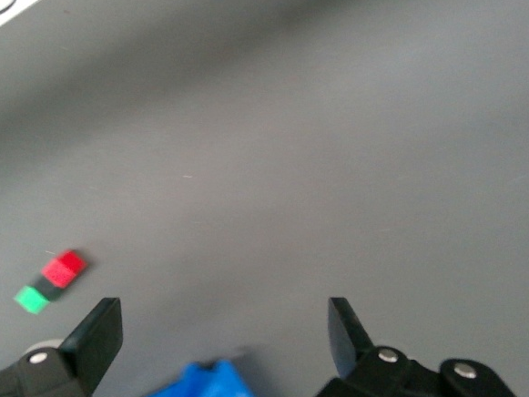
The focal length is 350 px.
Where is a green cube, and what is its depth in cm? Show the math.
Position in the image: (29, 298)
Endpoints: (21, 290), (42, 309)
Span in the image = √((42 − 21)² + (309 − 290)²) = 28 px
Real span ≈ 4.5 cm
Depth = focal length × real span ÷ span in the image = 350 × 4.5 ÷ 28 = 56.2 cm
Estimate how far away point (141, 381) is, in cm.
58.5
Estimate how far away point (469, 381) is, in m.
0.090
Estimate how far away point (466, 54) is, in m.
0.446
